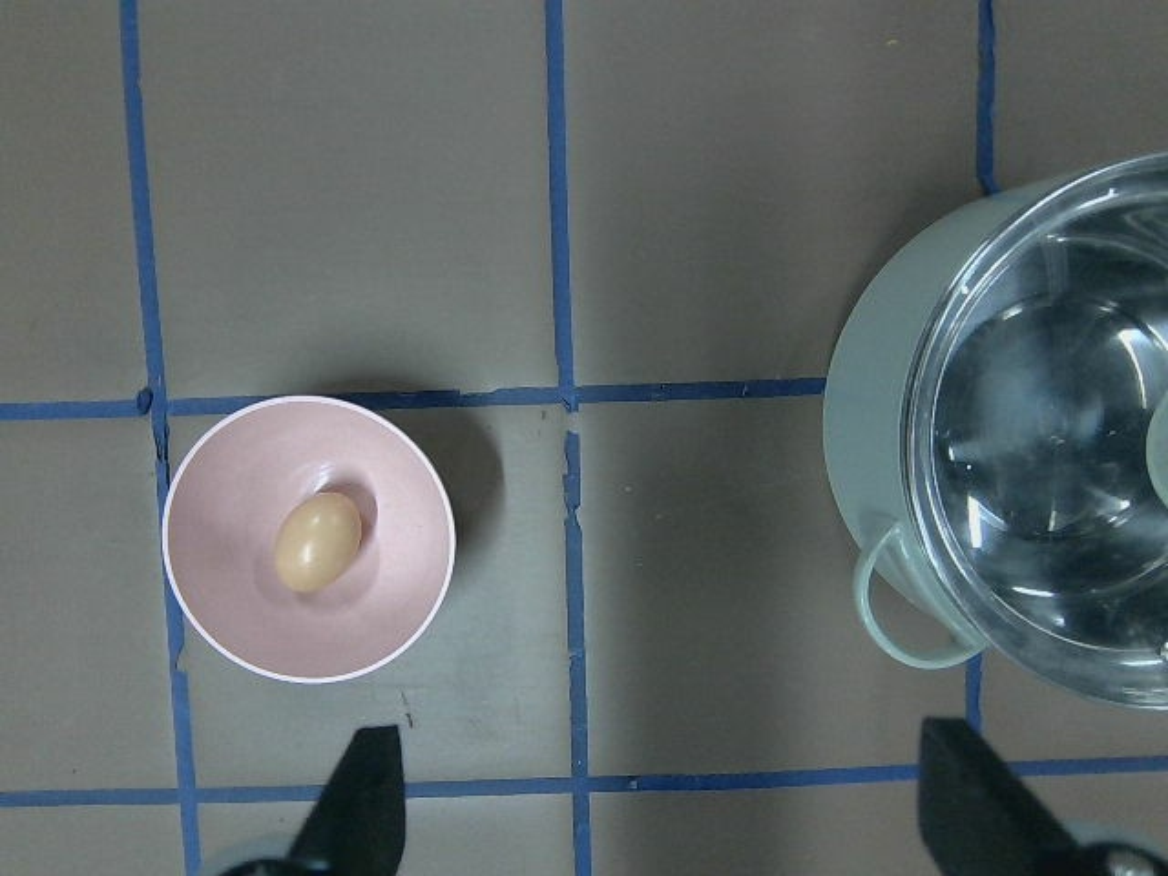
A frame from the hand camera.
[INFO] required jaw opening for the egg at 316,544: 6 cm
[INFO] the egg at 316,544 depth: 47 cm
